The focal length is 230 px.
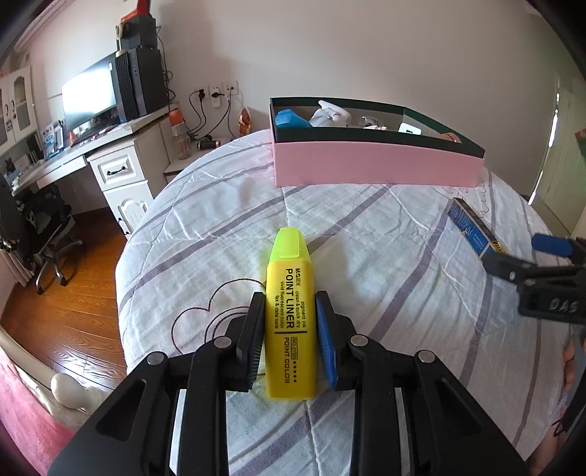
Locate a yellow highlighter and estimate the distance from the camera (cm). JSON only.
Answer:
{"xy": [290, 311], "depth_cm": 10.3}

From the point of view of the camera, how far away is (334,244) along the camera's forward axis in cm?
15.2

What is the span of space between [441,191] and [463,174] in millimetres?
54

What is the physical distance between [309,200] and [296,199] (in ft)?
0.037

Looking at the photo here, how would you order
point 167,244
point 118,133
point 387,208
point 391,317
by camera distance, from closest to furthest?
point 391,317, point 167,244, point 387,208, point 118,133

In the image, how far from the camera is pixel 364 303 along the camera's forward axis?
0.117 metres

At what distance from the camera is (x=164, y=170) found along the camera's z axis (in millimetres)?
953

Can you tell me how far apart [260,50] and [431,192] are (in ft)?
4.012

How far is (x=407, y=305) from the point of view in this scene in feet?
0.372

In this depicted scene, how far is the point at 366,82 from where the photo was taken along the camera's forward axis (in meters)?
1.025

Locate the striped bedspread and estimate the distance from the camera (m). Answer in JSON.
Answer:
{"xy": [366, 264], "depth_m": 0.139}

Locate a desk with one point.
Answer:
(84, 157)

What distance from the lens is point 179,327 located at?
106 millimetres

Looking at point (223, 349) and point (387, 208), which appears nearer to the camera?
point (223, 349)

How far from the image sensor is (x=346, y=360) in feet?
0.233

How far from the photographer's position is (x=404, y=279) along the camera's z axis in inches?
5.03

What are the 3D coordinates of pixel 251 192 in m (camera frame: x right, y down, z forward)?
(-0.034, -0.046, 0.204)

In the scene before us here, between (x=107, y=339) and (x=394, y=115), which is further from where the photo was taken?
(x=107, y=339)

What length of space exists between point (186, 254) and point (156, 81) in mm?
1198

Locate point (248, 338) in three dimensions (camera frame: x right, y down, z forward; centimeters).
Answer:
(-1.5, 3.7, 8.0)
